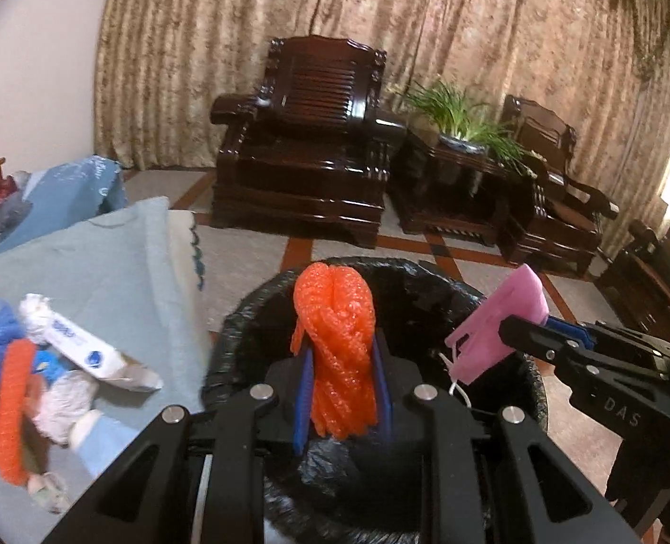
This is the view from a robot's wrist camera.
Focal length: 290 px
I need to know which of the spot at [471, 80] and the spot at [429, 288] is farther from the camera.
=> The spot at [471, 80].
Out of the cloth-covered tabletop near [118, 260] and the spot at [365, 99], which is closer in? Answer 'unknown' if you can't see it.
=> The cloth-covered tabletop near [118, 260].
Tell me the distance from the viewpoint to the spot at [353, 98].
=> 1.50 meters.
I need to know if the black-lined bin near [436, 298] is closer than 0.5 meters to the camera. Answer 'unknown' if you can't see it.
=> Yes.
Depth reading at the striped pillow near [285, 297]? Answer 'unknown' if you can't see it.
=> unknown
